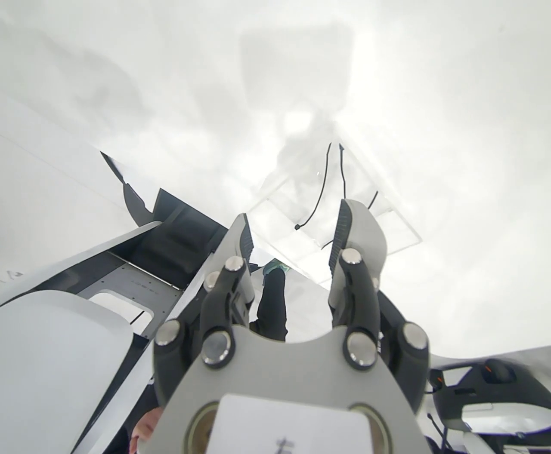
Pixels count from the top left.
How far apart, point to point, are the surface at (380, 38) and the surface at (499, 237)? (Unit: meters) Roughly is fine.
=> They're about 0.17 meters apart.
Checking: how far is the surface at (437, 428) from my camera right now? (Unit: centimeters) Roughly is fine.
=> Approximately 218 centimeters.
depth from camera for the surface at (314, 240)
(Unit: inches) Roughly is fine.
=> It's 8 inches away.
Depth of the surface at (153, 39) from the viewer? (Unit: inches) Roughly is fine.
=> Somewhere near 5 inches.
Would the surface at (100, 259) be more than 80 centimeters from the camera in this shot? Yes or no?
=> no
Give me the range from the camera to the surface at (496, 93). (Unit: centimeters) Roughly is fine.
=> 11 centimeters from the camera.
